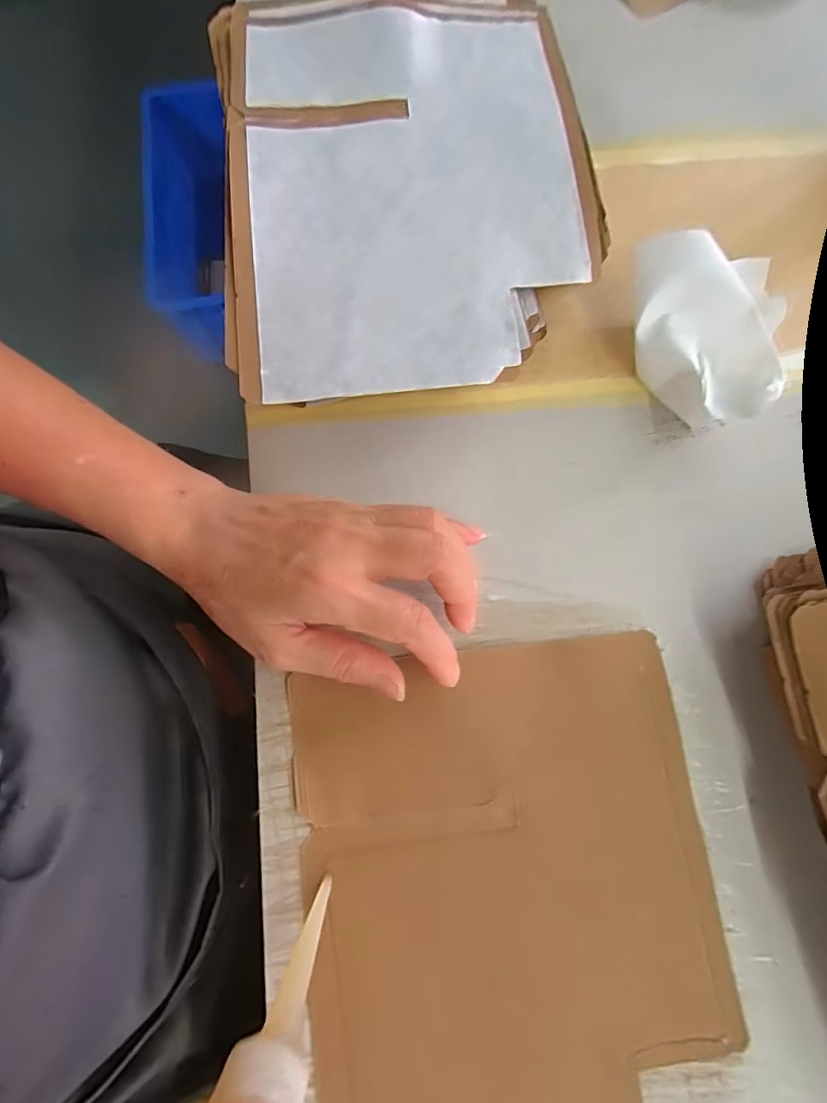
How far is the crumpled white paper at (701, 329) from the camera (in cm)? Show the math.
Edge pixels: (701, 229), (701, 430)
Physical span ≈ 11.1 cm
Span in pixels = 430 − 229 = 201 px
Focal length ≈ 500 px
Distance = focal length × physical span ÷ span in pixels = 500 × 11.1 ÷ 201 = 27.6 cm
